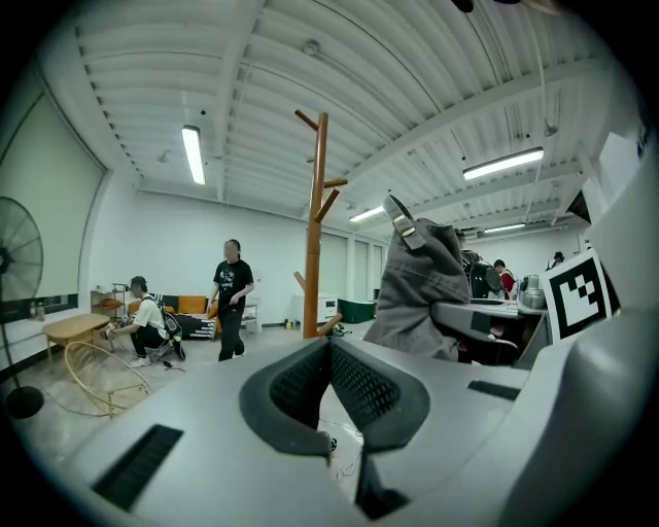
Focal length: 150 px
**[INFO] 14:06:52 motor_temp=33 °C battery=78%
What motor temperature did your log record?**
33 °C

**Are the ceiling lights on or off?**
The ceiling lights are on.

**dist the stand located at 315,227 to the spot at 202,177? Answer in a sentence.**
The estimated distance from the spot at 202,177 to the stand located at 315,227 is 3.55 m.

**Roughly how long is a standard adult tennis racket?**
A standard adult tennis racket is about 69 cm (27 inches) long.

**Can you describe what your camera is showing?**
It shows a large white-walled room seen past a gripper, with a wooden coat rack, a grey bag or piece of fabric, a fan on the left and several people in the background.

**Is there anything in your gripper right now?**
No, nothing appears to be held between the gripper's jaws.

